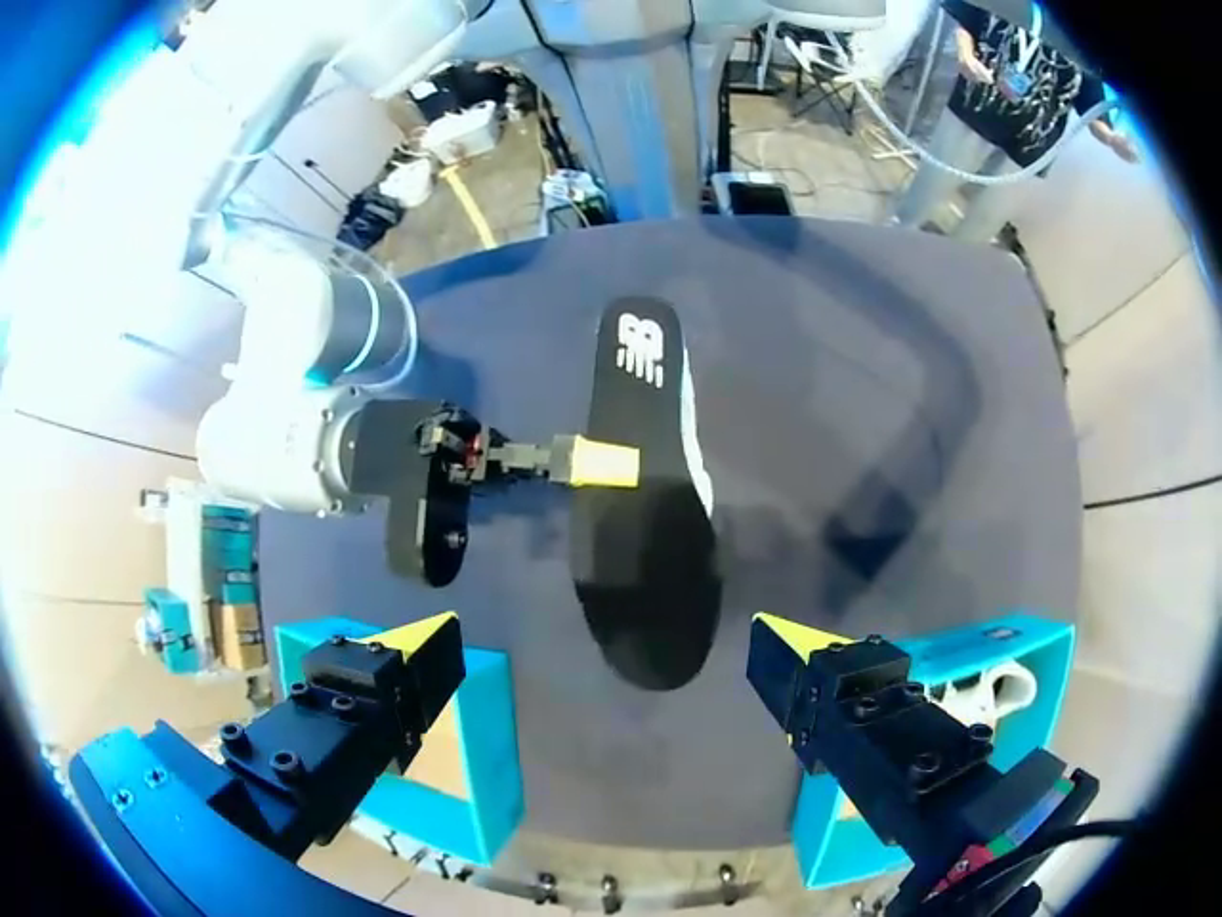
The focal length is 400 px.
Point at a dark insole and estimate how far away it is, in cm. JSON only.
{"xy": [642, 553], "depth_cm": 22.9}
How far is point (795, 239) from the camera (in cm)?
50.2
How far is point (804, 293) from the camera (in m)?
0.49
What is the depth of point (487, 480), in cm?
22.6
